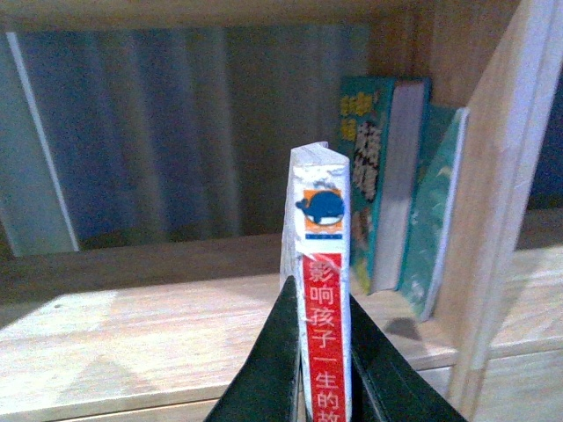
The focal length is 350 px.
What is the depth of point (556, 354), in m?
0.365
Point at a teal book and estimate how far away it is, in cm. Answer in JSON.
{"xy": [444, 131], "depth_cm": 32.2}
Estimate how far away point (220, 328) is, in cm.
38.6
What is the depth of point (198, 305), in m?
0.426
